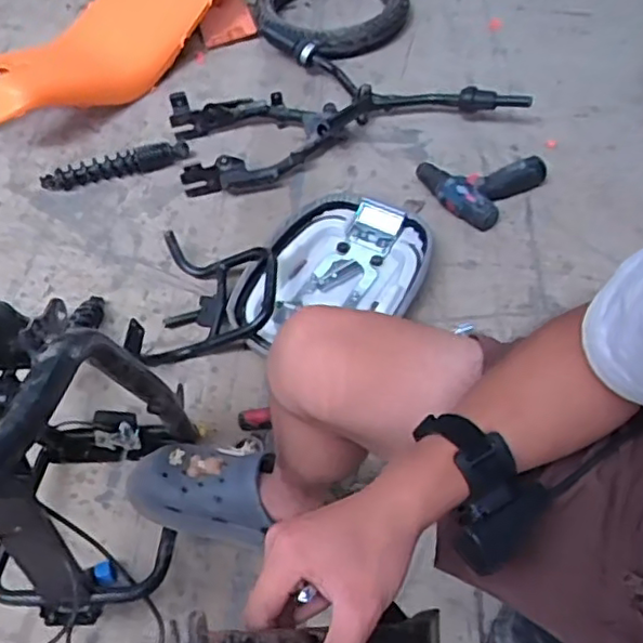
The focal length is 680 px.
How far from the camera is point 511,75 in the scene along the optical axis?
1.538 m

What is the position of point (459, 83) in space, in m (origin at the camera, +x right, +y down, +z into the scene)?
(0.306, -0.526, 1.502)

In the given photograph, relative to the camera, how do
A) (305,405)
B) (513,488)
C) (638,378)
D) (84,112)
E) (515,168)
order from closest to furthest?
1. (638,378)
2. (513,488)
3. (305,405)
4. (515,168)
5. (84,112)

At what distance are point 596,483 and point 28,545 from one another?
0.550 m

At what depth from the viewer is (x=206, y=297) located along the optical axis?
3.843ft

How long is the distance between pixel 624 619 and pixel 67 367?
0.459 m

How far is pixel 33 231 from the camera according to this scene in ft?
4.307

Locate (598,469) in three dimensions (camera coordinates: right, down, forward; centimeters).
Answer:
(20.1, 10.8, 49.4)

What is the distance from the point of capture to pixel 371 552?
1.297 ft

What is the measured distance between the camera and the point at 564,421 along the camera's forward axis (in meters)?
0.456

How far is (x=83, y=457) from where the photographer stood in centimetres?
100.1

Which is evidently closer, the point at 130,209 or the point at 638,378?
the point at 638,378

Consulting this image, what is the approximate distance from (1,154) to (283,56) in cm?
66.3

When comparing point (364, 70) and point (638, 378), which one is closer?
point (638, 378)

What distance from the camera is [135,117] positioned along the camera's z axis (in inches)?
60.58

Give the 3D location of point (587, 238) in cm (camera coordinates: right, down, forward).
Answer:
(47.1, -14.7, 120.2)

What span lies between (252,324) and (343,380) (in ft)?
1.929

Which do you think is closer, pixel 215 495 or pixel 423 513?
pixel 423 513

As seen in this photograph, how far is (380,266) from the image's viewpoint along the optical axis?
1182 mm

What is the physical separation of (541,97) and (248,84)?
0.660m

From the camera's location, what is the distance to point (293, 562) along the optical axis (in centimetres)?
38.4

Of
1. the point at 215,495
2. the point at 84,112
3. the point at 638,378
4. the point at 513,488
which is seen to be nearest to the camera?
the point at 638,378

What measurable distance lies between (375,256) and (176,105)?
55.9 centimetres
